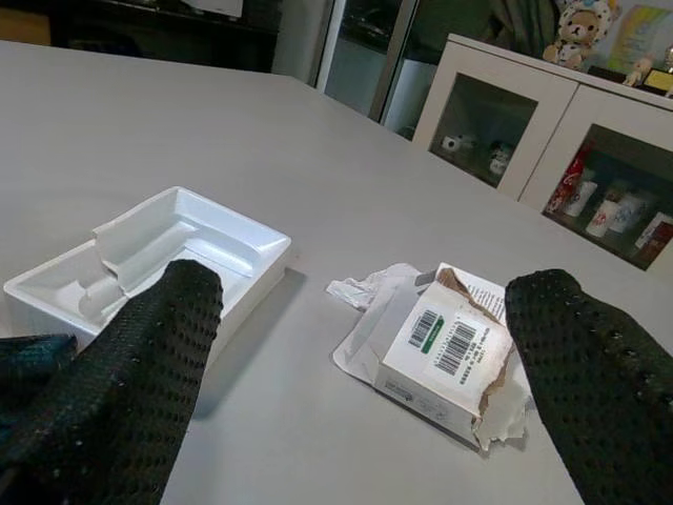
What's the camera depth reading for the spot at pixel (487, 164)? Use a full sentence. From the viewpoint of this photo, the spot at pixel (487, 164) is 114.4 cm away.
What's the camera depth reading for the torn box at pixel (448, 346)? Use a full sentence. From the viewpoint of this photo, the torn box at pixel (448, 346) is 23.6 cm away.
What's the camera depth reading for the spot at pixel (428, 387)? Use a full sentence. From the viewpoint of this photo, the spot at pixel (428, 387) is 22.5 cm away.
